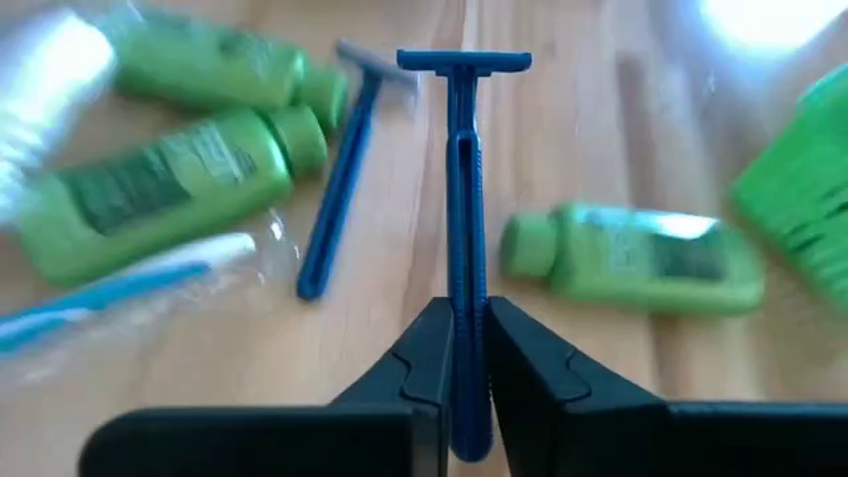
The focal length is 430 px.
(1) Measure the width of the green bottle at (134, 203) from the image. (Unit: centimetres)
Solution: 3.4 cm wide.
